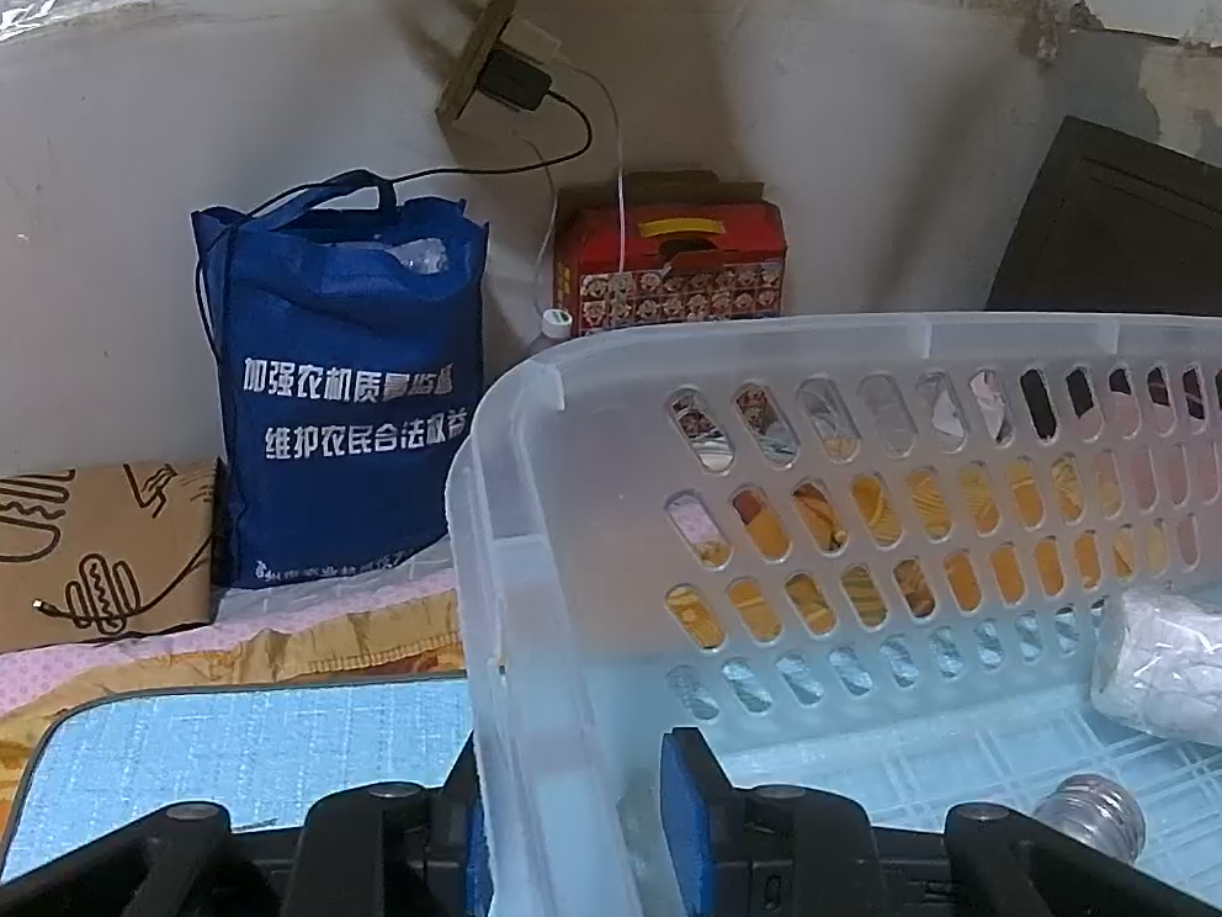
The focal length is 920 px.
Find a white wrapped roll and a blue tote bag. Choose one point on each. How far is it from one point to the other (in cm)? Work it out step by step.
White wrapped roll: at (1200, 672), depth ≈ 22.6 cm
Blue tote bag: at (344, 395), depth ≈ 77.6 cm
Offset in the image plane ≈ 42.2 cm
Depth offset = 77.6 − 22.6 = 55.0 cm
Straight-line distance = √(offset in the image plane² + depth offset²) = √(42.2² + 55.0²) = 69.3 cm
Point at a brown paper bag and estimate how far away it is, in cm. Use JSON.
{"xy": [73, 558], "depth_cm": 79.7}
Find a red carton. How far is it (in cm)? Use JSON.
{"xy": [670, 265], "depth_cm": 95.6}
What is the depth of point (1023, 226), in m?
1.124
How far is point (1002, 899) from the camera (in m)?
0.073
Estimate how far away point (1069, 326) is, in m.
0.215
